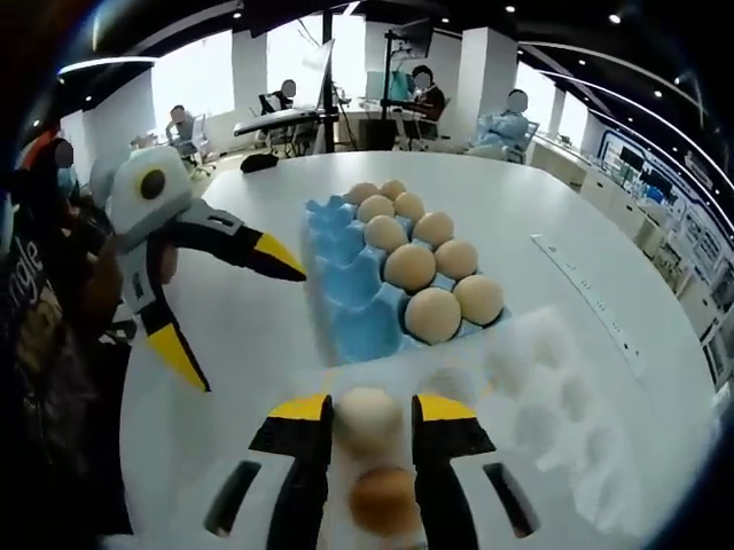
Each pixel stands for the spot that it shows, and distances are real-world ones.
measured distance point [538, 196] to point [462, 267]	0.51m
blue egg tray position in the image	[351, 304]
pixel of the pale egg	[369, 416]
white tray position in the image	[556, 395]
